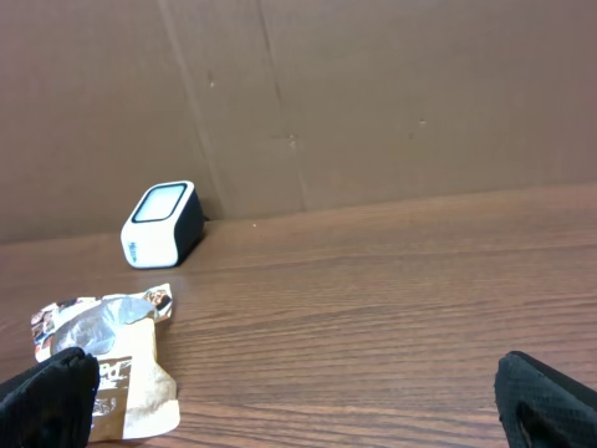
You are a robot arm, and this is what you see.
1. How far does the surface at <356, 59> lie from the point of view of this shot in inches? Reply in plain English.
The depth of the surface at <356, 59> is 21.3 inches.
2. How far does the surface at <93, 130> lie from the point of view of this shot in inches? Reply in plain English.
The depth of the surface at <93, 130> is 27.2 inches.
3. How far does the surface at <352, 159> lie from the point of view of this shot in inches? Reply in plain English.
The depth of the surface at <352, 159> is 23.9 inches.
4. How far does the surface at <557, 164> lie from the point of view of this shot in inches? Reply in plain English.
The depth of the surface at <557, 164> is 21.4 inches.
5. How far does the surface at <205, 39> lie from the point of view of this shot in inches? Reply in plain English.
The depth of the surface at <205, 39> is 22.7 inches.
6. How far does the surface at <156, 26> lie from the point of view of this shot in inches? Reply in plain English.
The depth of the surface at <156, 26> is 23.0 inches.
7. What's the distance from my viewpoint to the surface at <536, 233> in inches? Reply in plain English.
In this image, the depth of the surface at <536, 233> is roughly 18.0 inches.
